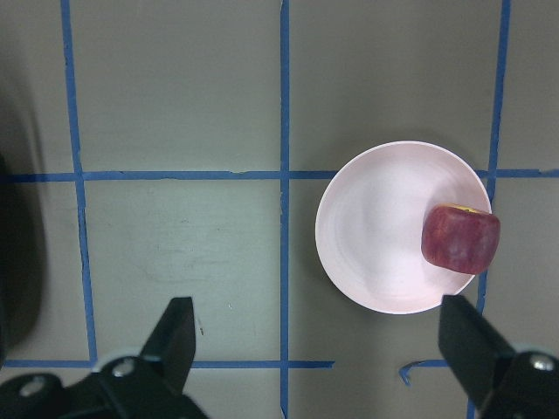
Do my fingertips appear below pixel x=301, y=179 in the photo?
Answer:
yes
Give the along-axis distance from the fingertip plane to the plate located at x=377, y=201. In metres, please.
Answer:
0.315 m
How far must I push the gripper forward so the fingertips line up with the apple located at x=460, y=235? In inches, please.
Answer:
9.7 in
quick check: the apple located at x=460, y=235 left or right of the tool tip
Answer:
right
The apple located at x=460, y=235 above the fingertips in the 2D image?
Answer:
yes
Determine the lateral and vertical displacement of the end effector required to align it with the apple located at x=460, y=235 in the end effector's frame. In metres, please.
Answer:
right: 0.156 m, then down: 0.039 m
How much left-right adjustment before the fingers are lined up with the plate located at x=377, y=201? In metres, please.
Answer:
right: 0.086 m
